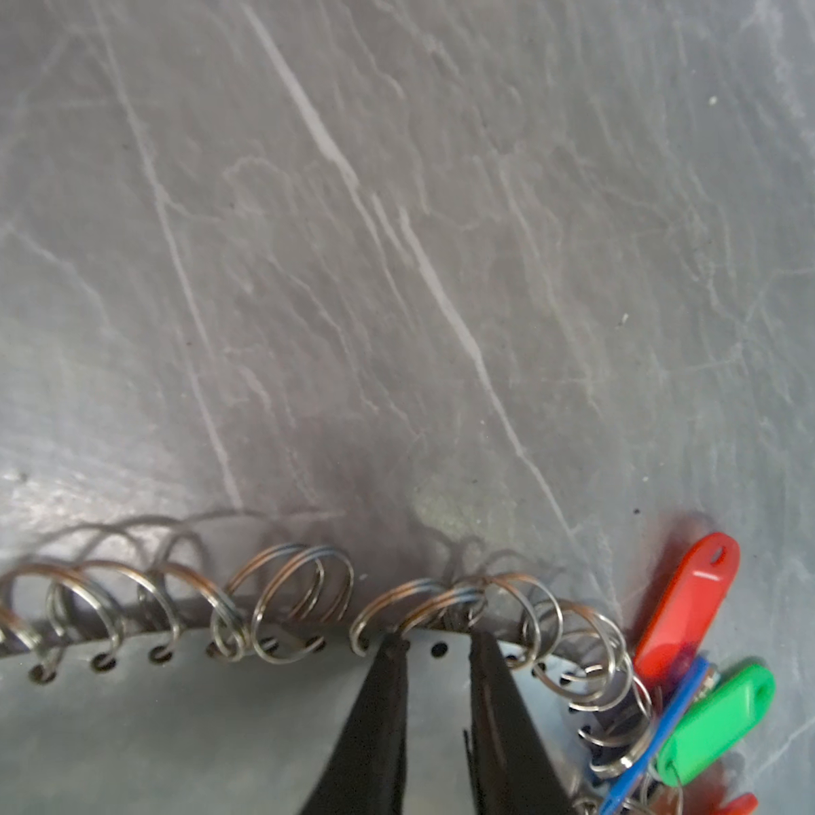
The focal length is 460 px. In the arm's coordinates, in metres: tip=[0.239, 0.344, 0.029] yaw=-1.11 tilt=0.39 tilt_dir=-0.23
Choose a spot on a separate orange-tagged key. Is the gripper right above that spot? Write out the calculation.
Separate orange-tagged key: pixel (705, 575)
Where the gripper would land: (416, 610)
Offset right in the picture ≈ 0.081 m
Offset up in the picture ≈ -0.002 m
Picture right, in the arm's axes = (cos(yaw), sin(yaw)) = (cos(-1.11), sin(-1.11)) = (0.445, -0.896)
Picture up, in the arm's axes = (-sin(yaw), cos(yaw)) = (0.896, 0.445)
Move = offset right · picture right + offset up · picture up = 0.081 · (0.445, -0.896) + (-0.002) · (0.896, 0.445) = (0.034, -0.073) m
Goal = tip + move = (0.239, 0.344) + (0.034, -0.073) = (0.273, 0.271) m
Distance to move = √(0.034² + (-0.073)²) = 0.081 m
Lined up (within 0.02 m)? 0.081 ≥ 0.02, so no
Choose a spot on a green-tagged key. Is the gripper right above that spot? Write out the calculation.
Green-tagged key: pixel (727, 714)
Where the gripper would land: (416, 610)
Offset right in the picture ≈ 0.097 m
Offset up in the picture ≈ -0.049 m
Picture right, in the arm's axes = (cos(yaw), sin(yaw)) = (cos(-1.11), sin(-1.11)) = (0.445, -0.896)
Picture up, in the arm's axes = (-sin(yaw), cos(yaw)) = (0.896, 0.445)
Move = offset right · picture right + offset up · picture up = 0.097 · (0.445, -0.896) + (-0.049) · (0.896, 0.445) = (-0.001, -0.109) m
Goal = tip + move = (0.239, 0.344) + (-0.001, -0.109) = (0.238, 0.235) m
Distance to move = √((-0.001)² + (-0.109)²) = 0.109 m
Lined up (within 0.02 m)? 0.109 ≥ 0.02, so no
